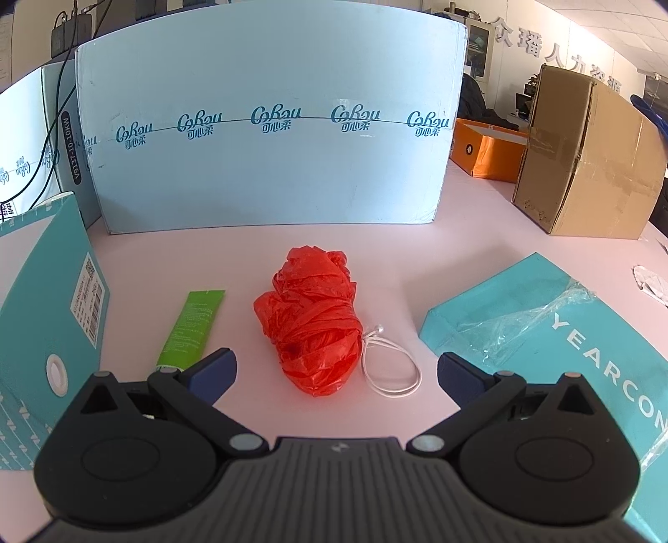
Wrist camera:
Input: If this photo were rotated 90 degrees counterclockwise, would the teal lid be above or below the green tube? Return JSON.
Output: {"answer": "above"}
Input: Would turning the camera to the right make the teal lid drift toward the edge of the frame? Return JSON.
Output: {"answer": "no"}
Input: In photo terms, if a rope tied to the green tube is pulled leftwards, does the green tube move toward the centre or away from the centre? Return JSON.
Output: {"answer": "away from the centre"}
